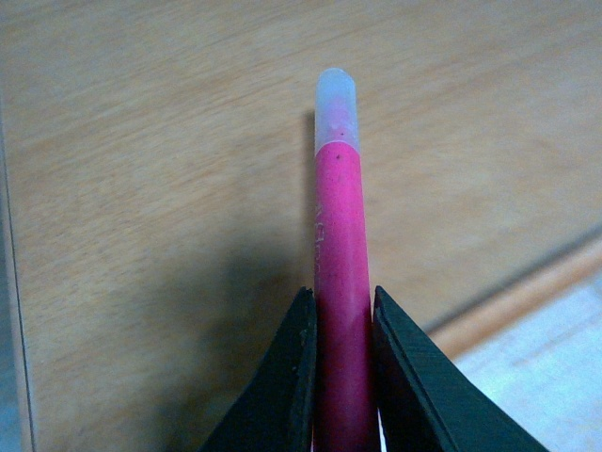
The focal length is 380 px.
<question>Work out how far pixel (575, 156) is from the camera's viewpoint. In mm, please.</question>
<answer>I'd say 159mm.</answer>
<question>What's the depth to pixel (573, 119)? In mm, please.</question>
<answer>Its depth is about 169mm.</answer>
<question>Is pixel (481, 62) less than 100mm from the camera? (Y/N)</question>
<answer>N.</answer>
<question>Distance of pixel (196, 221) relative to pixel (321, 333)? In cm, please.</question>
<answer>They're about 8.2cm apart.</answer>
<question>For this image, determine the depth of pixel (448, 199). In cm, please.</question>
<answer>Around 15.2cm.</answer>
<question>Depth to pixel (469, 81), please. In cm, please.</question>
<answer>18.5cm or so.</answer>
